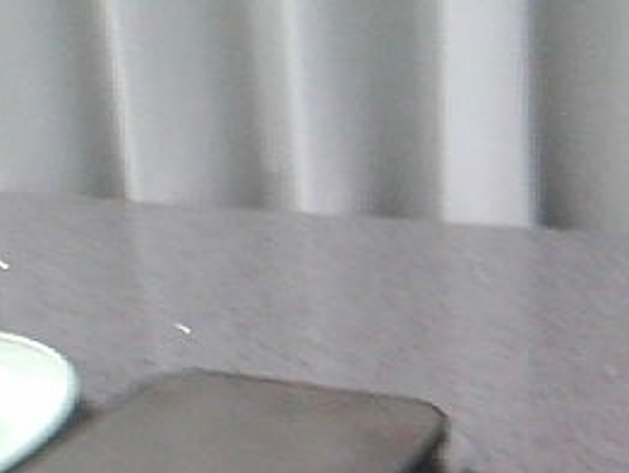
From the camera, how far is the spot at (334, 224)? Depth: 30.5 inches.
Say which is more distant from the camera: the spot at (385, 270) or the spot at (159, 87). The spot at (159, 87) is further away.
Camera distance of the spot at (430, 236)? About 29.0 inches.
